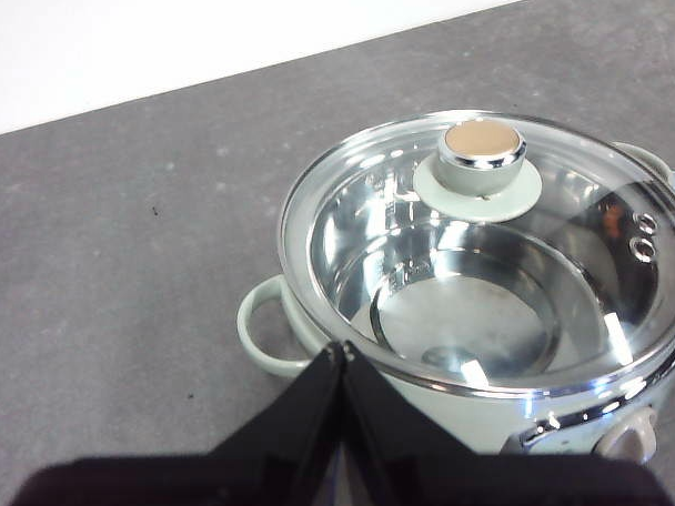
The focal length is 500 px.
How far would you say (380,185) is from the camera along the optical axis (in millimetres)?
382

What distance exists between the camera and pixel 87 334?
1.468ft

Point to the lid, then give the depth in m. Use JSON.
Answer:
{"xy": [493, 244], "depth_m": 0.399}

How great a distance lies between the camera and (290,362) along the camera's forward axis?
0.27m

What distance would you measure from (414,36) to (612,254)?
589mm

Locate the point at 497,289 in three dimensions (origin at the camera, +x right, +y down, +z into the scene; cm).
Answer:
(12.8, 2.9, 40.2)

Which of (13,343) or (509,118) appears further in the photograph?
(13,343)

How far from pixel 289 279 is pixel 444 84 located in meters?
0.50

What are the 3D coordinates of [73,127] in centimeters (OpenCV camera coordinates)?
(-36.4, -17.4, 70.3)

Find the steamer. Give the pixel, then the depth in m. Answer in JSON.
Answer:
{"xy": [311, 323], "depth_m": 0.273}

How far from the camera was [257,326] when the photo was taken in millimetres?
437

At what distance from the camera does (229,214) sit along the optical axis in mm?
543

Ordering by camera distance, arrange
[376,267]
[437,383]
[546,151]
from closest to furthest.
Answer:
[437,383], [546,151], [376,267]

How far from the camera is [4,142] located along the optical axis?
691 millimetres

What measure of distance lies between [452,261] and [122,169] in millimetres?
426

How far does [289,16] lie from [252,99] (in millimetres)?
148

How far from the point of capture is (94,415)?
0.39 metres

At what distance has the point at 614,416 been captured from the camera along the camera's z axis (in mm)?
236

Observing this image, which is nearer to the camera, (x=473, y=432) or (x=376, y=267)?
(x=473, y=432)
